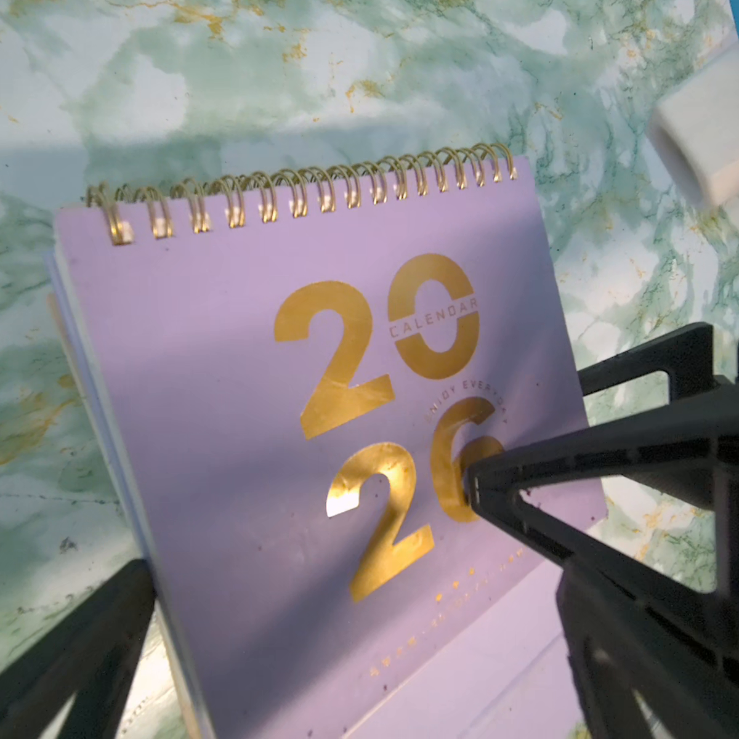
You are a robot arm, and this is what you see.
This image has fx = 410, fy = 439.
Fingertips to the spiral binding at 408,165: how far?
0.111 meters
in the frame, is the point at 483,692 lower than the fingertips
Yes
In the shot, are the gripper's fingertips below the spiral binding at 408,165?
Yes
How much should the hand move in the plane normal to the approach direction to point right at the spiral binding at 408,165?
Right 0.019 meters, then up 0.077 meters
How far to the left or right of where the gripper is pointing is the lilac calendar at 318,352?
Left 0.008 meters
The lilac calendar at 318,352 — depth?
0.109 meters
